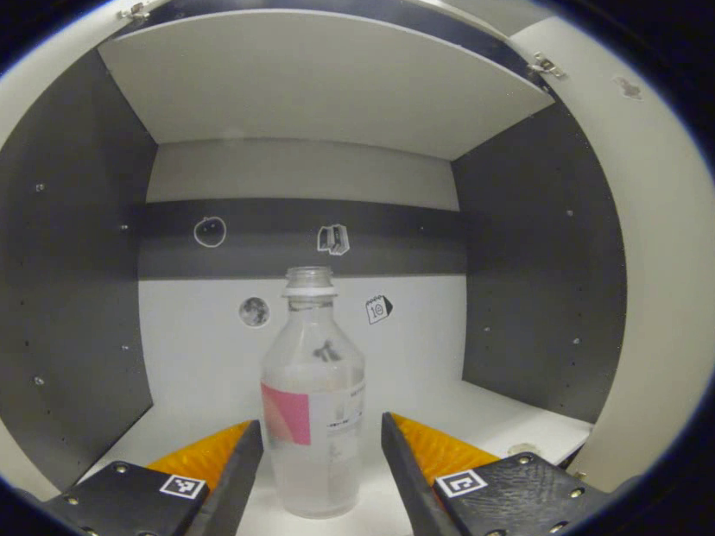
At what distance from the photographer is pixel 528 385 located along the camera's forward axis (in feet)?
0.97

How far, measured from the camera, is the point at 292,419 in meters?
0.12

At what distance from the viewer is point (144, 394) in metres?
0.24

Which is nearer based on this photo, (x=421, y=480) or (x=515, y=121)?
(x=421, y=480)

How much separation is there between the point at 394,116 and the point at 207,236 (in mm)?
312

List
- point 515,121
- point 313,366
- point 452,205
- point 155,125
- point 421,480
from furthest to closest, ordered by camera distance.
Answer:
1. point 452,205
2. point 515,121
3. point 155,125
4. point 313,366
5. point 421,480

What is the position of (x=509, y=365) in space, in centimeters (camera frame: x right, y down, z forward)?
(23.0, 15.5, 34.0)

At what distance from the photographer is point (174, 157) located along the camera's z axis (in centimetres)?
30.0

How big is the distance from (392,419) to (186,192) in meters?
0.37

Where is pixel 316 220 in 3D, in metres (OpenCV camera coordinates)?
(-0.053, -0.072, 0.360)

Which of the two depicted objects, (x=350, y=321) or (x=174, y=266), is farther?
(x=350, y=321)

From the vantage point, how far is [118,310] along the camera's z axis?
215 mm

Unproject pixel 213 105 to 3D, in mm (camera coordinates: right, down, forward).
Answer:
(-166, -236, 253)

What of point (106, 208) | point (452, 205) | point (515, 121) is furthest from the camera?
point (452, 205)

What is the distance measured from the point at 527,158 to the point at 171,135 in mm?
503

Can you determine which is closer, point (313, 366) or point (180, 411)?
point (313, 366)

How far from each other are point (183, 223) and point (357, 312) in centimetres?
26.6

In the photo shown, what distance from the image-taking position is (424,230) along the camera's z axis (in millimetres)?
422

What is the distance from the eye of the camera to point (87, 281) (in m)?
0.16

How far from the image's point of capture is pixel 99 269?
18.0 centimetres

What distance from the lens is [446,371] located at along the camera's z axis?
1.377ft

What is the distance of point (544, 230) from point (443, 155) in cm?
24.5

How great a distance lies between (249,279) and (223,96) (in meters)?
0.27
